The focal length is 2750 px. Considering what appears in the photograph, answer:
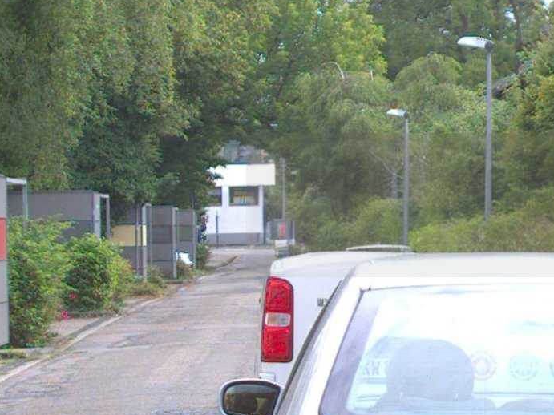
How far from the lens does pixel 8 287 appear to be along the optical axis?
1386 inches

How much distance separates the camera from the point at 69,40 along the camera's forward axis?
51856 millimetres

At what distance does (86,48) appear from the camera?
4921 centimetres

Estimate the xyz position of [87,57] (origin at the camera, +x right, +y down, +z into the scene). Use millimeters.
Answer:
(-3374, -2669, 49310)

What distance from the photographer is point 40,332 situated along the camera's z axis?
3849 cm

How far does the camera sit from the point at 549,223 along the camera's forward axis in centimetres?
1333

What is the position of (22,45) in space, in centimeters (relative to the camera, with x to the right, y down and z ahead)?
(-452, -287, 4930)

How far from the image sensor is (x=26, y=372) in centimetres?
3109

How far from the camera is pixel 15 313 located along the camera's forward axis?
35154 millimetres

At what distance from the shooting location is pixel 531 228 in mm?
13297

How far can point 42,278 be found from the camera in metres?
38.4
